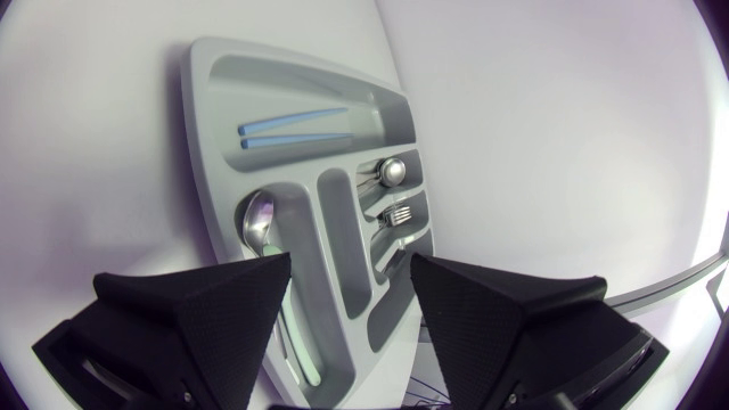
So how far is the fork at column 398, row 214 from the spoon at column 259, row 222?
0.274 m
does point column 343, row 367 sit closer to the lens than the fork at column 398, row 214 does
yes
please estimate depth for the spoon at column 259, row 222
0.162 m
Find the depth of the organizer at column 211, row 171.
0.111 m
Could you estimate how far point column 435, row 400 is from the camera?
0.771 m
